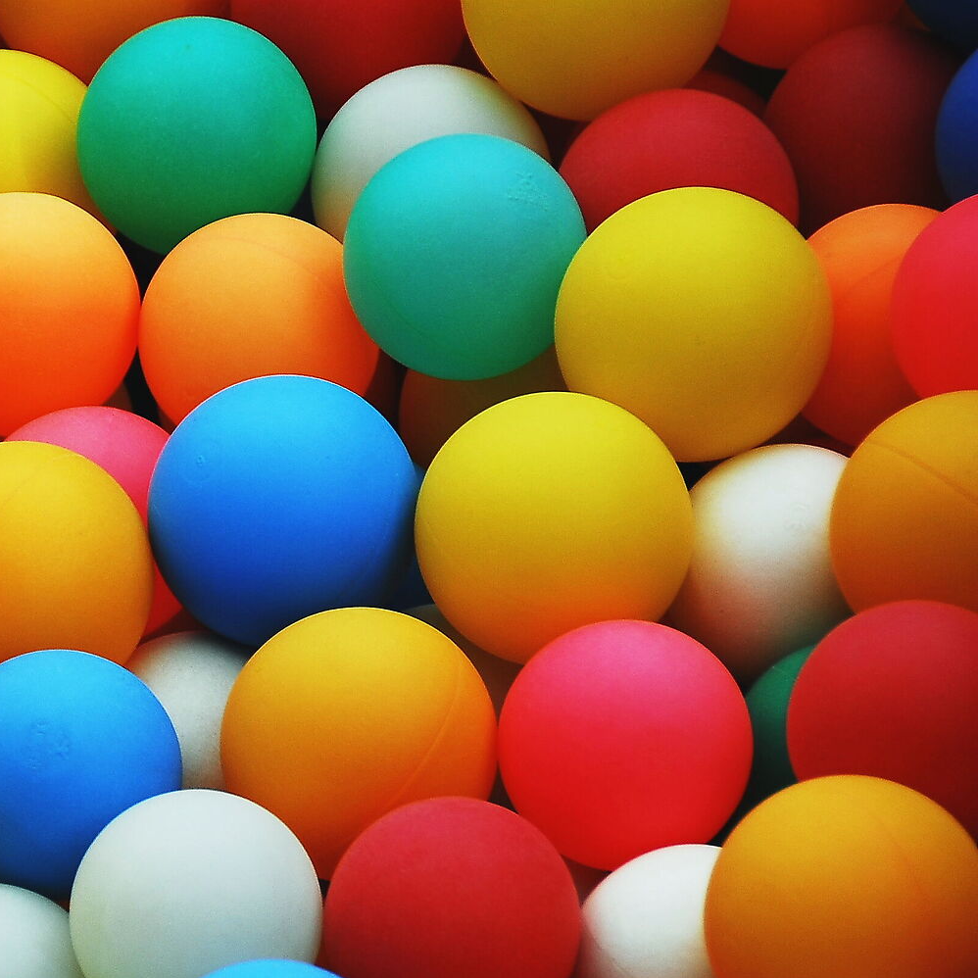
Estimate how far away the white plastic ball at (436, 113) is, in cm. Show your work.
Edge pixels: (313, 214), (538, 125)
Physical size ≈ 6.6 cm
Size in pixels = √((538 - 313)² + (214 - 125)²) = 242 px
Focal length ≈ 13150 px
Distance = focal length × physical size / size in pixels = 13150 × 6.6 / 242 = 358.6 cm
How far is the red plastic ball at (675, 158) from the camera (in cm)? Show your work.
Edge pixels: (560, 168), (791, 162)
Physical size ≈ 6.2 cm
Size in pixels = √((791 - 560)² + (168 - 162)²) = 231 px
Distance = focal length × physical size / size in pixels = 13150 × 6.2 / 231 = 352.9 cm
